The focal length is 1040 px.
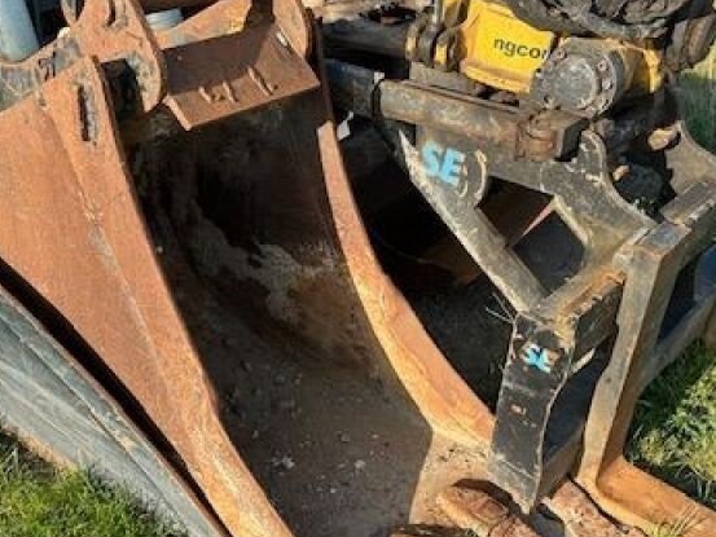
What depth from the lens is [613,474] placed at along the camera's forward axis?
2.62 m

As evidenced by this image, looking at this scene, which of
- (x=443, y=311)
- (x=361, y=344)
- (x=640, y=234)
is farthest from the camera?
(x=443, y=311)

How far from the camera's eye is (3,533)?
249cm

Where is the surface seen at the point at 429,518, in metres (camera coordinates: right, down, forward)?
(0.17, 0.61, 2.50)

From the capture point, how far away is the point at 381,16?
309 centimetres

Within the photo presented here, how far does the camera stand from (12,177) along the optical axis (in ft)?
7.54

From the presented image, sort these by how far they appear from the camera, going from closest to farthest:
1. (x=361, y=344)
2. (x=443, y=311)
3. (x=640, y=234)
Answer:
(x=640, y=234) < (x=361, y=344) < (x=443, y=311)

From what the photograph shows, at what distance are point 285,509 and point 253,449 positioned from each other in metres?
0.22

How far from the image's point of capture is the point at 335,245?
2758mm

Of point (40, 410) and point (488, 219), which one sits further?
point (488, 219)

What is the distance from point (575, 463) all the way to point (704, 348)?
0.84 m

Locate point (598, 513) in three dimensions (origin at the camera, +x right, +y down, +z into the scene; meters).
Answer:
(0.60, 0.61, 2.54)

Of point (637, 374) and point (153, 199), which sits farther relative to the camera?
point (153, 199)

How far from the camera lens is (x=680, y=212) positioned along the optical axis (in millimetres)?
2426

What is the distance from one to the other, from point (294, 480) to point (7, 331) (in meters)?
0.77

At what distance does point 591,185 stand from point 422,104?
47 centimetres

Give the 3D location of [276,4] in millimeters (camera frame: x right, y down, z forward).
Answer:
(-182, -589, 2365)

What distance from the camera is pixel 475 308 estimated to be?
346cm

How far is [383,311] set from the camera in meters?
2.72

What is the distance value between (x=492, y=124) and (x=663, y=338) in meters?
0.80

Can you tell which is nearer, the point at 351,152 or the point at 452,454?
the point at 452,454

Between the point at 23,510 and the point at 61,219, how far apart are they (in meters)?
0.77

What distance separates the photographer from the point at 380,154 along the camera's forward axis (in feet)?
10.7
